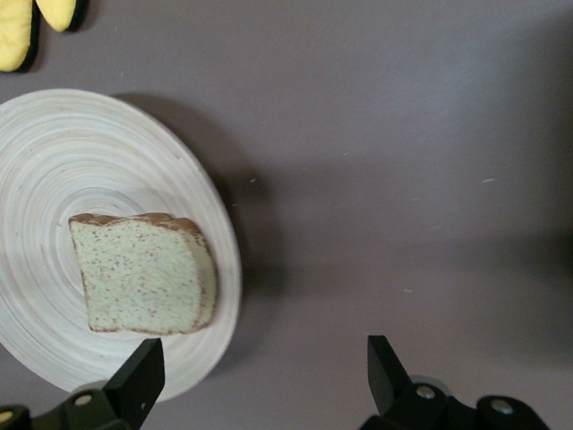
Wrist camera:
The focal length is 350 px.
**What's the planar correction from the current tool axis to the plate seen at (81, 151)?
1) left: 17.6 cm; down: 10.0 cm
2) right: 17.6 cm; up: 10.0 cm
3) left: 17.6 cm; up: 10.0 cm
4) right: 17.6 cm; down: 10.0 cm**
3

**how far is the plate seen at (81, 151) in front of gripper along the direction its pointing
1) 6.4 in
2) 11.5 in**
1

